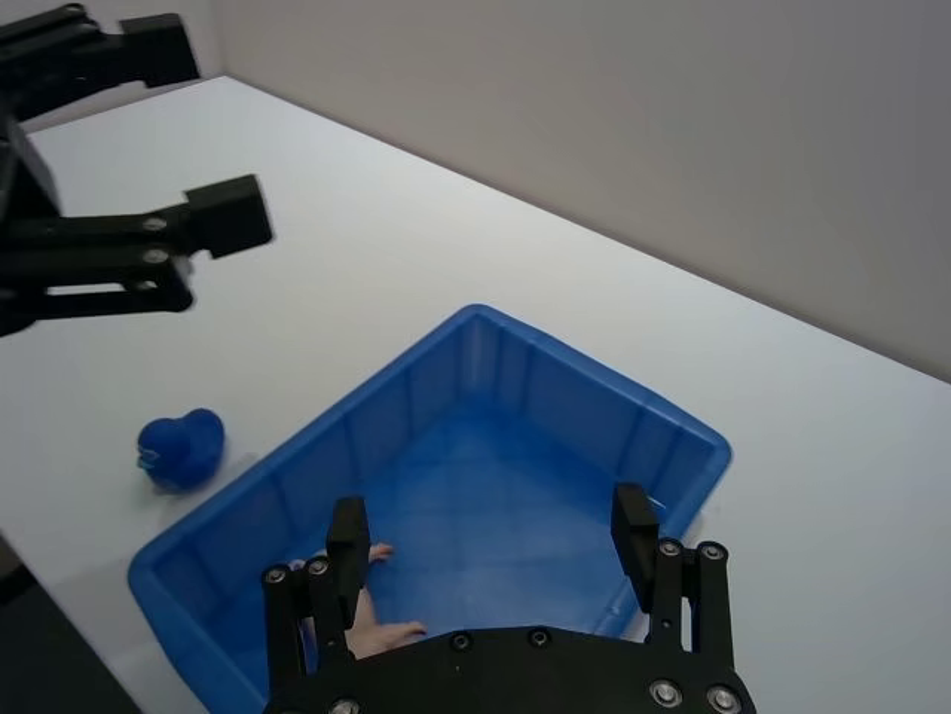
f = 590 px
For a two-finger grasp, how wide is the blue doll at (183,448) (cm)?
I'd say 4.7 centimeters.
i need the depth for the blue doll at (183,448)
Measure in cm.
It's about 33.9 centimeters away.
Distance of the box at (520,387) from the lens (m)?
That's 0.380 meters.
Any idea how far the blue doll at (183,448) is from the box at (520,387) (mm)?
About 206 millimeters.
